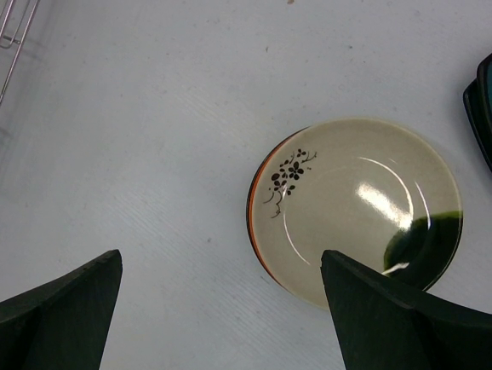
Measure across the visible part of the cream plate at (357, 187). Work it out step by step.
Physical span: about 15.3 cm
Edges: (249, 229), (457, 190)
Span in the image = sqrt((457 - 249)^2 + (229 - 190)^2) = 212 px
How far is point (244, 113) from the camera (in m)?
0.31
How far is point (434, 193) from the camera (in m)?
0.24
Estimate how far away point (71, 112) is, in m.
0.36
